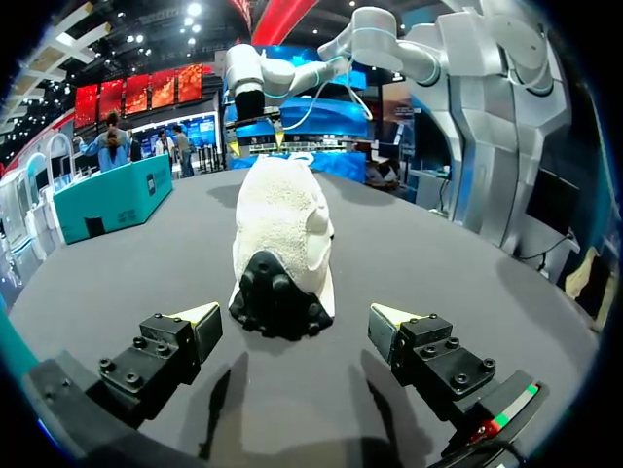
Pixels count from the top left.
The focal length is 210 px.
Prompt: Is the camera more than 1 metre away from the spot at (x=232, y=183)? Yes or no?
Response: no

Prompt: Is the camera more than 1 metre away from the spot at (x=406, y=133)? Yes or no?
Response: yes

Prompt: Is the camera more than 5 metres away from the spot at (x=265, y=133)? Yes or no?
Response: no

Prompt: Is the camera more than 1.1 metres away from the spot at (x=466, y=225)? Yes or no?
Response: no

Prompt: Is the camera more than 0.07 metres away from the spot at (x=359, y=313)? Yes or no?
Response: yes

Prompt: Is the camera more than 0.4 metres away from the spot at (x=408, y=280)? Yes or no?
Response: no

